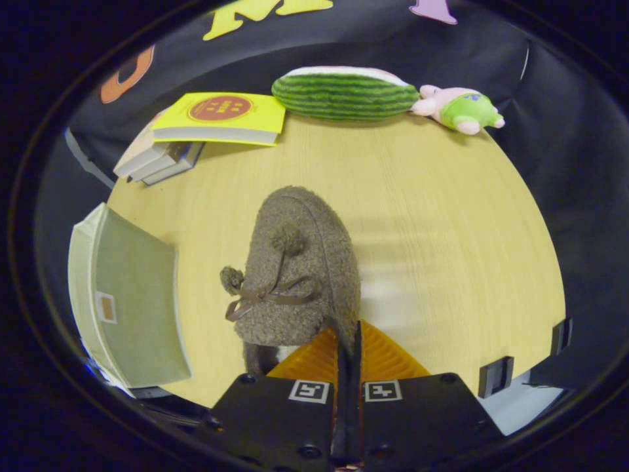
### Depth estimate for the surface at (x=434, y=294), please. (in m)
0.233 metres

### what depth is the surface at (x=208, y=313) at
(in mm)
268 millimetres

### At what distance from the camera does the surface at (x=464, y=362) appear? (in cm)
18.0 centimetres

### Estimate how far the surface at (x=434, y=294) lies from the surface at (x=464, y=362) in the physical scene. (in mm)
124 millimetres

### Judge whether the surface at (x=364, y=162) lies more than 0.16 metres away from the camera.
yes

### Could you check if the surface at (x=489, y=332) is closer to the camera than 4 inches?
no

